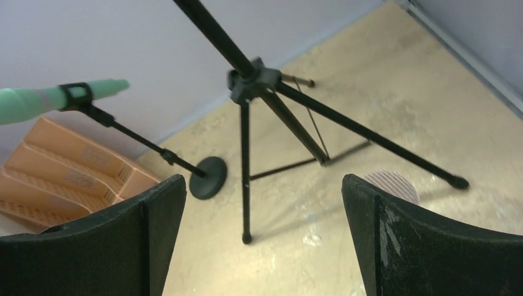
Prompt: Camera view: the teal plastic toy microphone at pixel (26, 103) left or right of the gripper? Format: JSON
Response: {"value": "left"}

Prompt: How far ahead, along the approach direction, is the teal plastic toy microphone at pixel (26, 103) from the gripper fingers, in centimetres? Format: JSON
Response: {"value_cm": 18.6}

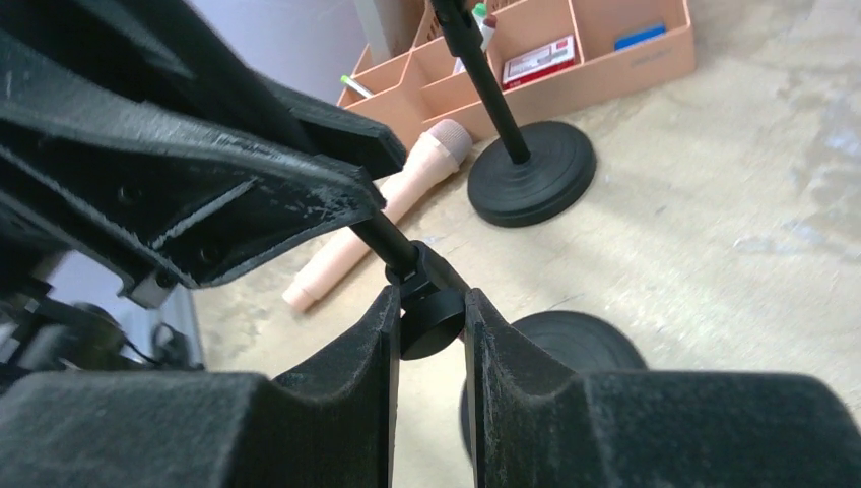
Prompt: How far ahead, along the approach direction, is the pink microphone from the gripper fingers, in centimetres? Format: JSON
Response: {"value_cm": 25.1}

